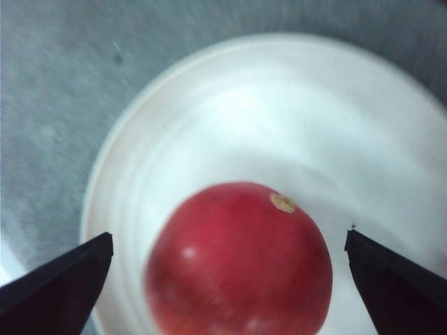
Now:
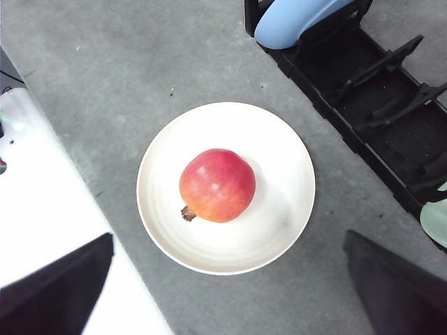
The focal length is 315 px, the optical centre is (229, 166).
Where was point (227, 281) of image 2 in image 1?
out of view
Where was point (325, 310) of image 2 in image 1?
out of view
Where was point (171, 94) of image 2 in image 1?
[118, 58]
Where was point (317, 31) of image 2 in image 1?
out of view
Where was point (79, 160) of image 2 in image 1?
[5, 223]
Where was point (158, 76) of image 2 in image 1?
[87, 28]
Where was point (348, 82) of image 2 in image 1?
out of view
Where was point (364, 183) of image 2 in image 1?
out of view
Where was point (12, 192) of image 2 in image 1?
out of view
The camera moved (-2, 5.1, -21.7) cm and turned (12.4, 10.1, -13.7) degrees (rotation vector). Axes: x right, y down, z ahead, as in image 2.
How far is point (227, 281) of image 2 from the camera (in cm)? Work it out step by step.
Same point in image 1: out of view, so can't triangulate
Depth by eye ≈ 34.5 cm
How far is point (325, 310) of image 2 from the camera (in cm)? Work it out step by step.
Same point in image 1: out of view, so can't triangulate
Depth by eye ≈ 32.8 cm
